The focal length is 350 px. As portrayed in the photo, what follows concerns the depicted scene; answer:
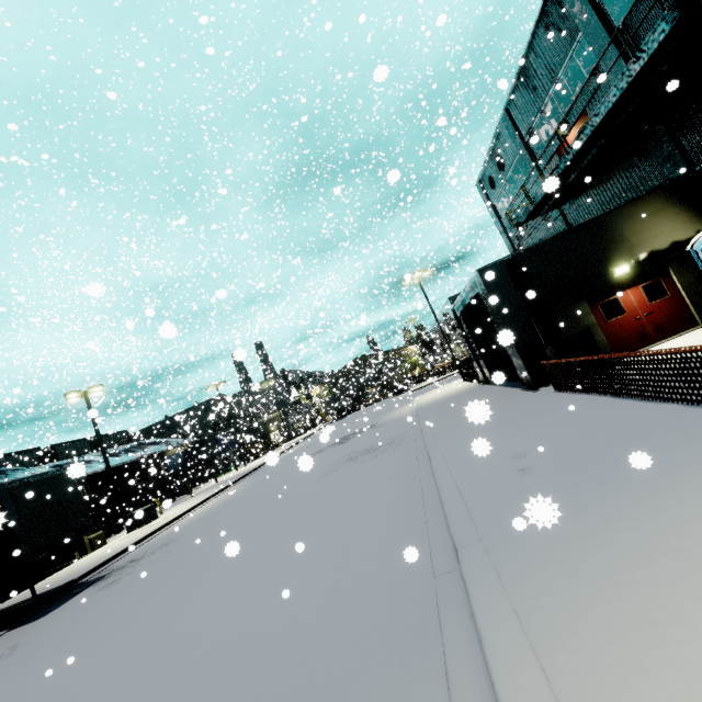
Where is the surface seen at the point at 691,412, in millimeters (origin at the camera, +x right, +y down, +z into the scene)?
(5386, 980, 5551)

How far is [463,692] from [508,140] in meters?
27.7

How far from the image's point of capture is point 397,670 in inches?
133

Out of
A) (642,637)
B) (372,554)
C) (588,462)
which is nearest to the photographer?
(642,637)

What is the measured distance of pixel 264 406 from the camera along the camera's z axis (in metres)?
70.5

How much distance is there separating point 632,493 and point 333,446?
21.3 metres

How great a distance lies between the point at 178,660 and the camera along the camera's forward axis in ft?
17.3

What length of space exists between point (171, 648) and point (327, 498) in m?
5.79

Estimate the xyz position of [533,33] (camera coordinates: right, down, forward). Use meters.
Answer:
(8.75, -15.21, 16.81)

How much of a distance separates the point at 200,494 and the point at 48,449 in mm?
22874

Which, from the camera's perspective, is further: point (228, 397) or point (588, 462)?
point (228, 397)

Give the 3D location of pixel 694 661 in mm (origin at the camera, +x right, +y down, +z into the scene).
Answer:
(2111, 1909, 2154)

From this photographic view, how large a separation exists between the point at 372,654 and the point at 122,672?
4.75 metres

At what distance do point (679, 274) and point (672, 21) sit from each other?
7695mm

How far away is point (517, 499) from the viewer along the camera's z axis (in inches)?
202

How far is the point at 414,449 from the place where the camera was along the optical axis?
1284 centimetres

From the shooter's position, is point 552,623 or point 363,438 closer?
point 552,623

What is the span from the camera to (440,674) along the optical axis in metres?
3.15

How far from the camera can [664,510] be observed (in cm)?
359

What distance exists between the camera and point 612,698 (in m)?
2.14

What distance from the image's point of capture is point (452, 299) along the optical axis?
182 ft

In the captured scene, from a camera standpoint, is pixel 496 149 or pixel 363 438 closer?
pixel 363 438

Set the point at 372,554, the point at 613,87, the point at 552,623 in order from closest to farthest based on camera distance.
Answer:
the point at 552,623
the point at 372,554
the point at 613,87
